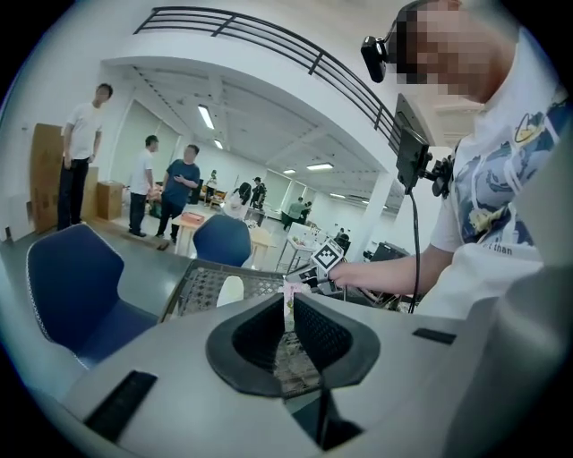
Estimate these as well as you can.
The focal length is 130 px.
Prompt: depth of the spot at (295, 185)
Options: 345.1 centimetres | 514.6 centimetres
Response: 514.6 centimetres

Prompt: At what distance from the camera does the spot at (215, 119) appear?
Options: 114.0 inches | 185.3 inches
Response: 114.0 inches

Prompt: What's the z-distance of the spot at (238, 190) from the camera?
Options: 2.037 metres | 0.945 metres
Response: 2.037 metres

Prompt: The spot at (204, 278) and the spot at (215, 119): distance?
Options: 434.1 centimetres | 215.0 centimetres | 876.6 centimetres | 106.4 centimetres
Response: 434.1 centimetres

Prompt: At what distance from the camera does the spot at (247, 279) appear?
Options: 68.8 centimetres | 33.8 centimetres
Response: 68.8 centimetres

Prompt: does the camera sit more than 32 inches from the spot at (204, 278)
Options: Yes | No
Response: No

